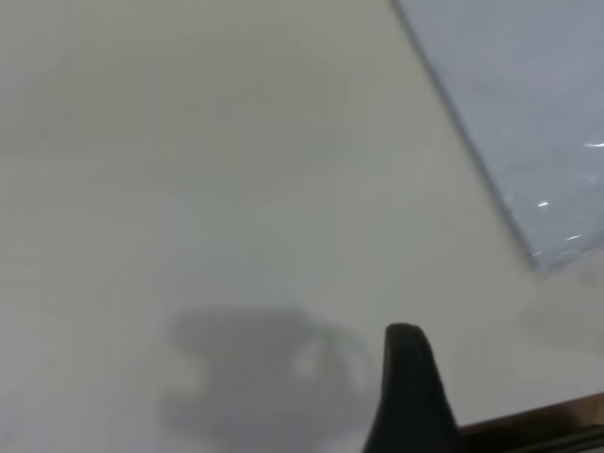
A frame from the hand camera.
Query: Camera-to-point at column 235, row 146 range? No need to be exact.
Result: 46 cm.
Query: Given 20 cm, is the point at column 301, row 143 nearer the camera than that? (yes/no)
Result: No.
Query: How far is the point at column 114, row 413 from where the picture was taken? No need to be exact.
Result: 42 cm.
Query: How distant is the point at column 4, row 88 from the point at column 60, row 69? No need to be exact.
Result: 5 cm.
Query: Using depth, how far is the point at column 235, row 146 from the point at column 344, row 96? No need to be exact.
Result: 10 cm.
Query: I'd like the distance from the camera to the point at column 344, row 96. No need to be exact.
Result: 47 cm.
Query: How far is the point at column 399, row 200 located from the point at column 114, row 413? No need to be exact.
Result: 27 cm.
